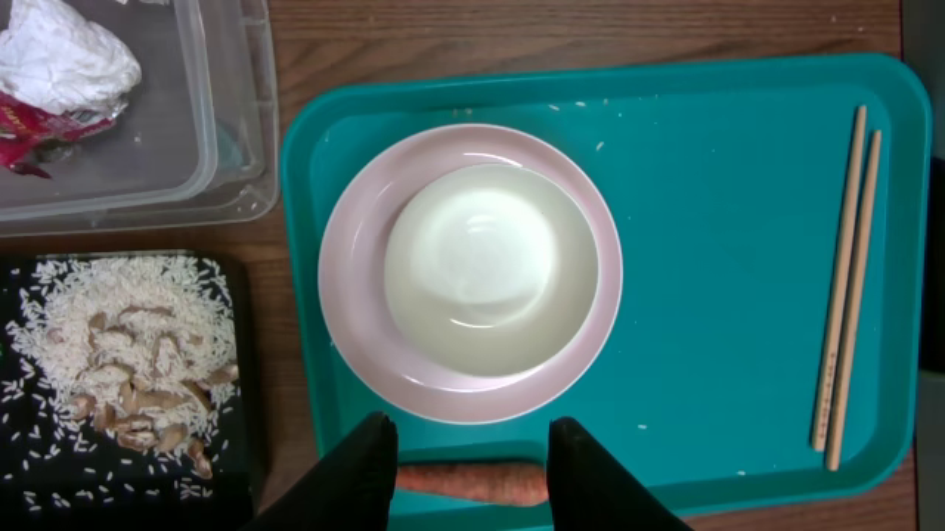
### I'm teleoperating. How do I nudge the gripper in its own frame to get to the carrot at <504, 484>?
right: 0.020 meters, down: 0.194 meters and forward: 0.148 meters

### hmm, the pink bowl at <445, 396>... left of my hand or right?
left

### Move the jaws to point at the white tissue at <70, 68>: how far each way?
left: 0.213 meters and up: 0.056 meters

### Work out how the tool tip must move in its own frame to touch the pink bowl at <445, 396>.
left: 0.018 meters, down: 0.141 meters and forward: 0.173 meters

